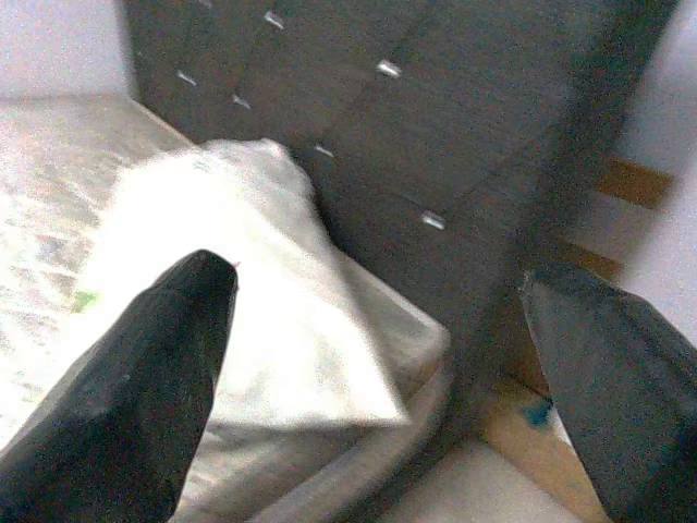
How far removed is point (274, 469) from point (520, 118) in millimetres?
482

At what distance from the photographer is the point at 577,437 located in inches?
3.30

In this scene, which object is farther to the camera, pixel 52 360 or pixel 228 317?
pixel 52 360

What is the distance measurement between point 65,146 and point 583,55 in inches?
42.96

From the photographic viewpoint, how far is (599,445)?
0.077 metres

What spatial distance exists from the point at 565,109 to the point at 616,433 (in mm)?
484

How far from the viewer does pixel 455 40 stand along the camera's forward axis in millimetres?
547

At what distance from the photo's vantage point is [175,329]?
6.9 centimetres

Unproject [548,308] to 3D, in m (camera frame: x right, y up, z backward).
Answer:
(0.043, -0.010, -0.094)

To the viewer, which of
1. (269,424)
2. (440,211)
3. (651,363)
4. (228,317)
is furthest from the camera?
(440,211)

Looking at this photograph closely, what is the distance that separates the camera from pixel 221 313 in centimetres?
9.0

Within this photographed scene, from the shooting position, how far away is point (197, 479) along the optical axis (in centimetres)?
45.7

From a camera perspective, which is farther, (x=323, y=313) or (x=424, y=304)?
(x=424, y=304)

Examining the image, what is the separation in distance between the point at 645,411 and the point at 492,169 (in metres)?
0.528

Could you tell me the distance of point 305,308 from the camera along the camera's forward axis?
474mm

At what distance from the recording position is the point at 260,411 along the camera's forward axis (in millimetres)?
434

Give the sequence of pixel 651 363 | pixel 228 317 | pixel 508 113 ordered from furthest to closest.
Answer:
pixel 508 113 > pixel 228 317 > pixel 651 363

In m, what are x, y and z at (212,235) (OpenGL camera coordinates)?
(-0.162, 0.028, -0.533)

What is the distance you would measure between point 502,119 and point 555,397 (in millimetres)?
498

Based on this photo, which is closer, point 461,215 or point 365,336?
point 365,336

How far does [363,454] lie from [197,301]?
551 millimetres

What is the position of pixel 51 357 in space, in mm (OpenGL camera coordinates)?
(-367, -122, -551)

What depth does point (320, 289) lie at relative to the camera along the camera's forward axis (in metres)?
0.498
